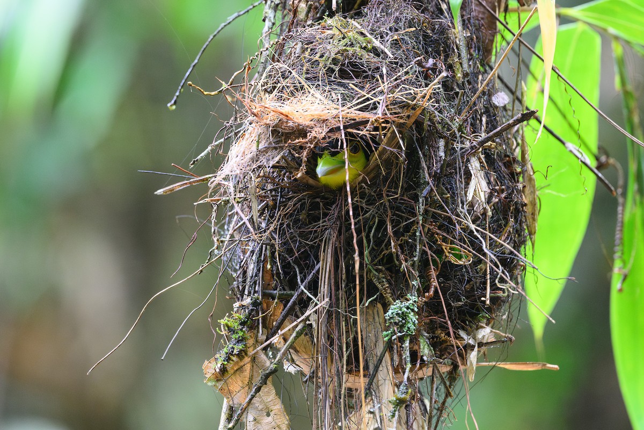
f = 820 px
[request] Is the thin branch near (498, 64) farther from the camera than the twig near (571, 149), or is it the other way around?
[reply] The twig
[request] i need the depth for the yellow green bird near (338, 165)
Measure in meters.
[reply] 0.469 m
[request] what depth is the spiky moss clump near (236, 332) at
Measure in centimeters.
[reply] 46.7 cm
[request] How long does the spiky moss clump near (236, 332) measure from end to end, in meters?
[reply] 0.048 m
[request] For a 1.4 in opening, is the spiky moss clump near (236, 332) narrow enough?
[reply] Yep
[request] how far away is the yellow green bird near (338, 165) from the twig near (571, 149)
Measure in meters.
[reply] 0.171 m
